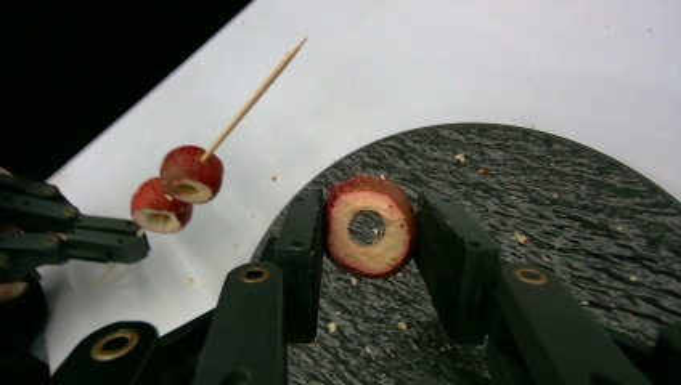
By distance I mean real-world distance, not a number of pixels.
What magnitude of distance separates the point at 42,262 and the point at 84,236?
0.083ft

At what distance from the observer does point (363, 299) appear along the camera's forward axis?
0.580ft

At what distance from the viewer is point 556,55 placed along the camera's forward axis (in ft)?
0.72

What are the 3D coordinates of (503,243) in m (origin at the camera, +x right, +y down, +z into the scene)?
(0.077, 0.024, 0.164)

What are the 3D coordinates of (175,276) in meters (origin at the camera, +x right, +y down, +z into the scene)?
(-0.117, 0.061, 0.248)

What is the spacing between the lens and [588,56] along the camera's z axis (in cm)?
21.0

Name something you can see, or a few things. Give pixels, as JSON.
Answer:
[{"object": "cored fruit ring", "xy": [370, 226]}]

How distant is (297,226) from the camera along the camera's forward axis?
0.264ft

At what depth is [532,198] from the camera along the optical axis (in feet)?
0.54

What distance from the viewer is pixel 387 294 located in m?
0.17

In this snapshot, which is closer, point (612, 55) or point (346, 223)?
point (346, 223)

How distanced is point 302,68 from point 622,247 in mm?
274

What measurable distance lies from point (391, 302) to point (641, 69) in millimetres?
189

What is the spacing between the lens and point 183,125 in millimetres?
354

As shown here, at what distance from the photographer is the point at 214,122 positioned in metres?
0.33

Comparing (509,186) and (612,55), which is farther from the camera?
(612,55)

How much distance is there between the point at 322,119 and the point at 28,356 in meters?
0.28

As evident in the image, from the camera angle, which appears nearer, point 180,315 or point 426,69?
point 180,315
